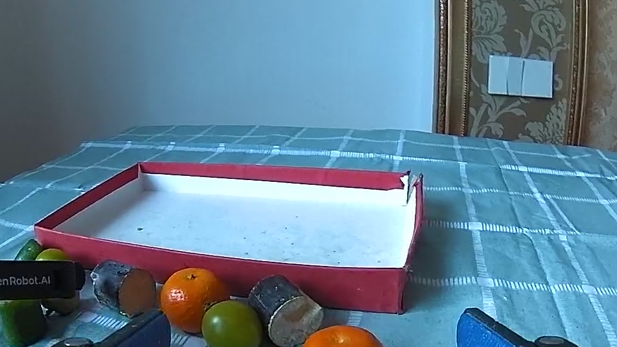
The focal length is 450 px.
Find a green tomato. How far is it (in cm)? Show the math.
Pixel: (231, 324)
Opposite edges: (201, 329), (262, 329)
Span in pixels = 262 − 201 = 61 px
Actual span ≈ 3.4 cm
Depth = focal length × actual span ÷ span in pixels = 450 × 3.4 ÷ 61 = 25.1 cm
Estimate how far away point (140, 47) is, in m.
0.95
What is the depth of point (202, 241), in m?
0.39
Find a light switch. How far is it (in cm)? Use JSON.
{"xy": [539, 71], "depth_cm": 91.2}
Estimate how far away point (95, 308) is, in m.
0.29
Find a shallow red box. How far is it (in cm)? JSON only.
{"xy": [340, 232], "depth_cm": 39.6}
